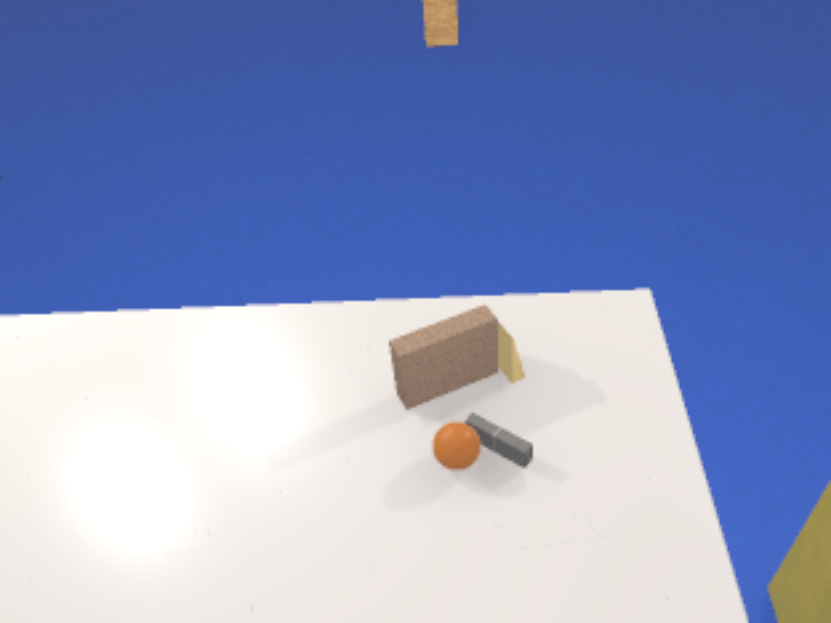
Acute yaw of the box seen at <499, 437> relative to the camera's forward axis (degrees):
48 degrees
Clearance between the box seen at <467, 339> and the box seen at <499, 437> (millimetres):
46 mm
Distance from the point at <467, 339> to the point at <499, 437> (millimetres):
90 mm
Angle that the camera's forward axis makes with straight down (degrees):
47 degrees
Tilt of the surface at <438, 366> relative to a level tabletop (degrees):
90 degrees
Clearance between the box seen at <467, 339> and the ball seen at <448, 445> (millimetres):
50 mm
